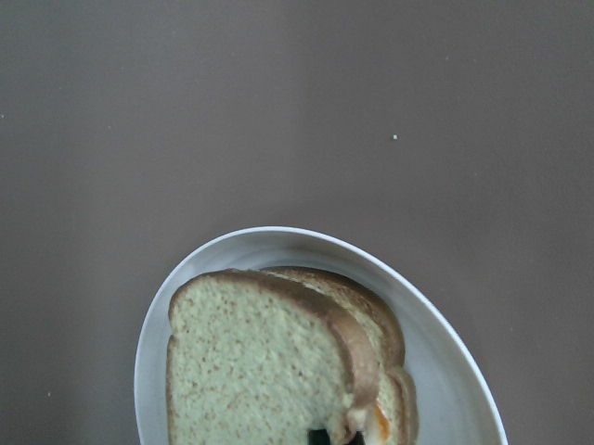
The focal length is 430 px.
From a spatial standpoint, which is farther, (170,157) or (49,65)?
(49,65)

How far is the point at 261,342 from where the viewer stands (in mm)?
176

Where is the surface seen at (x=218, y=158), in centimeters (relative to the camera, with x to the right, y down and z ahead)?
(-4.8, -3.7, 25.8)

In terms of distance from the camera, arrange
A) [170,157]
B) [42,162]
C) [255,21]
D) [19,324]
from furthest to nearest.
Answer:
[19,324] → [42,162] → [170,157] → [255,21]

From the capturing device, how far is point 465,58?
0.605ft

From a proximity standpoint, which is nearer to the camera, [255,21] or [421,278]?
[421,278]

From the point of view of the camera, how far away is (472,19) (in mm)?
182

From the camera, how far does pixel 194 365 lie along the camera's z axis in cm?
20.1

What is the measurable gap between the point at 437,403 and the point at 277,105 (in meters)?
0.168

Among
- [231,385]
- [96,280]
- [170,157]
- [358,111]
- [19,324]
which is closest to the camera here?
[231,385]

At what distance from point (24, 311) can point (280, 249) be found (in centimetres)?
29.6

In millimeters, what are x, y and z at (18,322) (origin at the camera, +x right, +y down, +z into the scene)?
(-256, 93, 391)

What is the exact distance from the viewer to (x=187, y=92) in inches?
10.54

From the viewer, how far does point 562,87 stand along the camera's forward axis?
0.548 feet

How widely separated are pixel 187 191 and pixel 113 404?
0.595 ft

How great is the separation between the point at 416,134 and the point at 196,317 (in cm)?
13.1

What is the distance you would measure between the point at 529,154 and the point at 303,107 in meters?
0.110

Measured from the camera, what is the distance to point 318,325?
0.527 ft

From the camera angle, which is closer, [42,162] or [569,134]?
[569,134]

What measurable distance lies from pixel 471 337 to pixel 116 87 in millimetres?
274

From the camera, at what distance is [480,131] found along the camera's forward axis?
0.183 m

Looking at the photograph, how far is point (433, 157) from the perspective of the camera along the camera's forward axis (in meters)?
0.194

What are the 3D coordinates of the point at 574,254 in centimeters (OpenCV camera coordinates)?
(10.8, 1.3, 16.8)
